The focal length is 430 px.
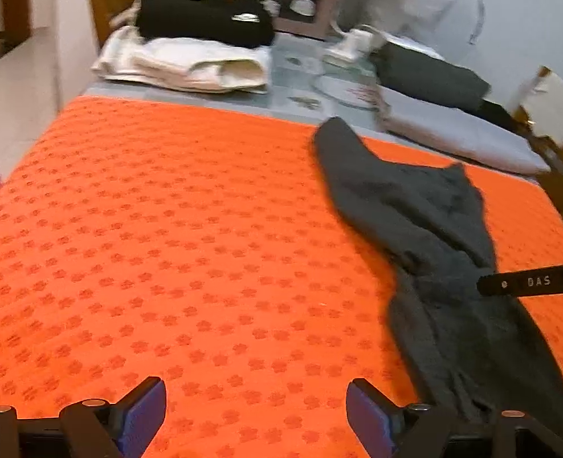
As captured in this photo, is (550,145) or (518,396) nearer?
(518,396)

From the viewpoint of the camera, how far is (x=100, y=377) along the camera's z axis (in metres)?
0.27

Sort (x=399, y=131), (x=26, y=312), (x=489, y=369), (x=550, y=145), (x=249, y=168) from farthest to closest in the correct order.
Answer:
(x=550, y=145), (x=399, y=131), (x=249, y=168), (x=489, y=369), (x=26, y=312)

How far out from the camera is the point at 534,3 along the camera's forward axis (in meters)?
1.06

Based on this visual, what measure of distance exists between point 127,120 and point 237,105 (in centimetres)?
16.7

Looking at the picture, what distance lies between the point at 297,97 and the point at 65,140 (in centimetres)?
37.8

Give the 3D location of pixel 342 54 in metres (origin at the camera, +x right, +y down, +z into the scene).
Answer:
(0.131, -0.371, 0.847)

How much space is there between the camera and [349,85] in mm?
790

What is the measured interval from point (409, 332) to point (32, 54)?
3.31 metres

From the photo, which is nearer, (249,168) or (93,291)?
(93,291)

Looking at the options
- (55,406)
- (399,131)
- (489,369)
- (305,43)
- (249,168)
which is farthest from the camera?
(305,43)

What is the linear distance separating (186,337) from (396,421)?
0.804ft

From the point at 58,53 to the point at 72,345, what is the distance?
1.29 m

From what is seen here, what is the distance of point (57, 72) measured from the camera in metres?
1.26

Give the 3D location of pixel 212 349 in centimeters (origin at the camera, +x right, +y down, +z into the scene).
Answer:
(-5.2, 9.1, 31.3)

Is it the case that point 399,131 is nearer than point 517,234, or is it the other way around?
point 517,234

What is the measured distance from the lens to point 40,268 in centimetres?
33.3

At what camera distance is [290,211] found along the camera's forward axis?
459mm

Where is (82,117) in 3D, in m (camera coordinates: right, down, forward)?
(-0.269, -0.160, 0.530)

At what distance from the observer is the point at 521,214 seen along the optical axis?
579 millimetres

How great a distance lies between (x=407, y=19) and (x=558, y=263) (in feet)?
2.08

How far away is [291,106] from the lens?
2.169ft

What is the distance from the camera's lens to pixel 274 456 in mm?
259
